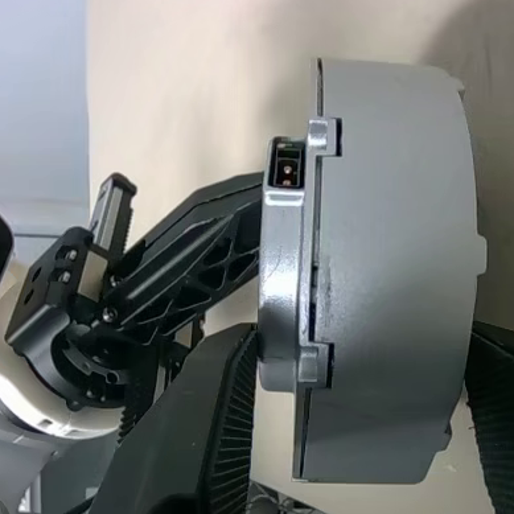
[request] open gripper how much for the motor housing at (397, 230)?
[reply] around 3.6 centimetres
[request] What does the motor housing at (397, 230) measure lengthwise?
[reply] around 8.0 centimetres
